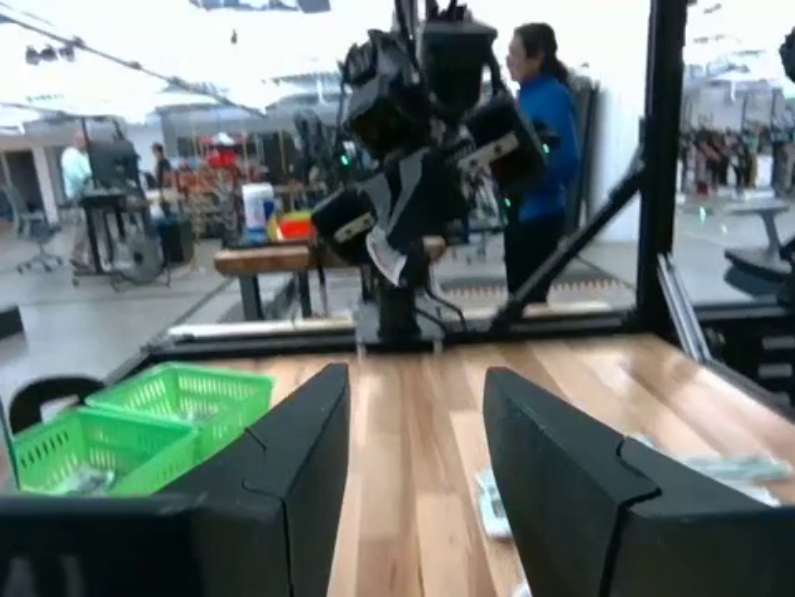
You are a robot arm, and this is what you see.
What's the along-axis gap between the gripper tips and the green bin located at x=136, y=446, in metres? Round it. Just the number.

0.31

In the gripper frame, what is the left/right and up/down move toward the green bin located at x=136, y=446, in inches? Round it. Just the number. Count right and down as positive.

(-9, 9)

